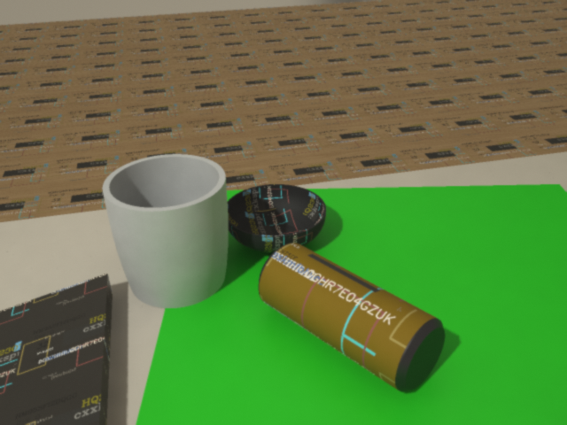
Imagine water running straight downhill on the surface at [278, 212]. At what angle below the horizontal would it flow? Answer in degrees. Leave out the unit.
36
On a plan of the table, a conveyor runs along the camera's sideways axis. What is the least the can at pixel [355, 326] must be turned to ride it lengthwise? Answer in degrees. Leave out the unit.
45
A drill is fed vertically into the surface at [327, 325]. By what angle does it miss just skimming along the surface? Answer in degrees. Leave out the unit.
13
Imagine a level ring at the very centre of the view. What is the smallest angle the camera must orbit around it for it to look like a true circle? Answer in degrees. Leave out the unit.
59
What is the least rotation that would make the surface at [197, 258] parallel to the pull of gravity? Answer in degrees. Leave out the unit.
3
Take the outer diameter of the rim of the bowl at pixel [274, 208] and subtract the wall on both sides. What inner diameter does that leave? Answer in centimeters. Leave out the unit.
9
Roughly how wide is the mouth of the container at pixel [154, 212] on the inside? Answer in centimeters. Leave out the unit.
8
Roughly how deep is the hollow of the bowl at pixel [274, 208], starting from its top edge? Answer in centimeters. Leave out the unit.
3
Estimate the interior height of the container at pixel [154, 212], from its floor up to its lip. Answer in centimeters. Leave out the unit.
9
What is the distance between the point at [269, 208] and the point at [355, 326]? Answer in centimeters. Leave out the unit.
21
